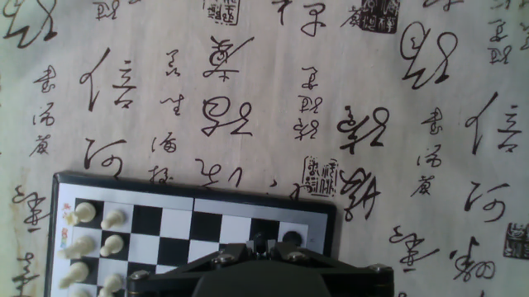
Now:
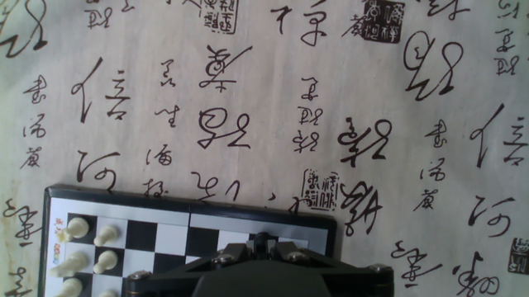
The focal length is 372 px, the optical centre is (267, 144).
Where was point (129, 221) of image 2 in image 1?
[135, 206]
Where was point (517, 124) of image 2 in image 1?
[510, 112]
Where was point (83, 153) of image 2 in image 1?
[91, 141]
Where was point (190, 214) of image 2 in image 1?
[194, 199]
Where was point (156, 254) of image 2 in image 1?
[161, 238]
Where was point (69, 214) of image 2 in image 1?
[77, 199]
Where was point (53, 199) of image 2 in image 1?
[61, 184]
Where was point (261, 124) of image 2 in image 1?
[263, 113]
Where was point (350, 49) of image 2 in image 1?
[349, 39]
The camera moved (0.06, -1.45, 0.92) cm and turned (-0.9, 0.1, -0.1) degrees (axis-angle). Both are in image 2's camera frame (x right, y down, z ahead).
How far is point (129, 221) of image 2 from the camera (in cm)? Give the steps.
Same point in image 1: (135, 206)
Lens distortion: small
Corrected for the turn = (135, 206) rotated by (0.9, -0.1, 0.1) degrees = (134, 200)
Parallax in y = 200 - 221 = -21 px
Pixels from centre = 200 - 144 = 56 px
Depth = (focal length · move down - pixels from centre · move ahead) / parallax = (372 · (-1.45) - 56 · 0.92) / (-21) = (-539.4 - 51.52) / (-21) = -590.92 / (-21) = 28.1 cm
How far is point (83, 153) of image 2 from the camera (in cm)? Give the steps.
Same point in image 1: (91, 141)
Lens distortion: small
Corrected for the turn = (91, 141) rotated by (0.9, -0.1, 0.1) degrees = (90, 135)
Parallax in y = 135 - 153 = -18 px
Pixels from centre = 135 - 144 = -9 px
Depth = (focal length · move down - pixels from centre · move ahead) / parallax = (372 · (-1.45) - (-9) · 0.92) / (-18) = (-539.4 - (-8.28)) / (-18) = -531.12 / (-18) = 29.5 cm
